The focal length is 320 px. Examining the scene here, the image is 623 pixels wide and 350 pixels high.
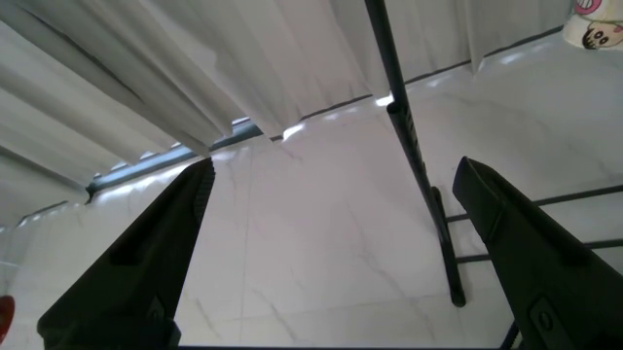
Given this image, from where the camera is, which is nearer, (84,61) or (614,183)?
(614,183)

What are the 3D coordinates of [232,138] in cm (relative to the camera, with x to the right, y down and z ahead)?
(-41.2, -20.9, 169.3)

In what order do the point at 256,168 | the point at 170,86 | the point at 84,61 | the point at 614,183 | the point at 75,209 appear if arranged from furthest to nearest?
the point at 75,209 > the point at 256,168 > the point at 170,86 > the point at 84,61 > the point at 614,183

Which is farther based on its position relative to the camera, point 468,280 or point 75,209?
point 75,209

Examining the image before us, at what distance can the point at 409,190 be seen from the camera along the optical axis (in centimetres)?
120.9

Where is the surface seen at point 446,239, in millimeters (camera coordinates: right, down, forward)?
(446, 202, 1025)

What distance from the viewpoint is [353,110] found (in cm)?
149.3

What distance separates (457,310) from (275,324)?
2.083ft

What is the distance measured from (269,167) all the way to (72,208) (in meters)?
1.529

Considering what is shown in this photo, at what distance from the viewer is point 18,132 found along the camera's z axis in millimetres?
1595

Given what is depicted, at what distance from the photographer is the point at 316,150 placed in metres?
1.482

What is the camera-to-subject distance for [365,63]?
131.8 centimetres

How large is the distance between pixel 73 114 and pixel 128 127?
0.801 ft

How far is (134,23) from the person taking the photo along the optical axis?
108.7cm

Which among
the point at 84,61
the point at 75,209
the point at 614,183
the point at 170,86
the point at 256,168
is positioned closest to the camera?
the point at 614,183

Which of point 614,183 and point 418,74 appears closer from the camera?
point 614,183

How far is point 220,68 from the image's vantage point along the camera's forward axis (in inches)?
48.12

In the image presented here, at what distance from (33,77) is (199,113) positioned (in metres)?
0.681

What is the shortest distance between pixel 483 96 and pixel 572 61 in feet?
1.043

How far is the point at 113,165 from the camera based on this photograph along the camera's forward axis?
1.909 m

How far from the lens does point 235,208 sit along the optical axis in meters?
1.526

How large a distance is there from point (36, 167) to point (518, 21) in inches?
101.20

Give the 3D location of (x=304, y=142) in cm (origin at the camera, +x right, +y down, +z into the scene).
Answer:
(-2.4, -17.0, 153.4)
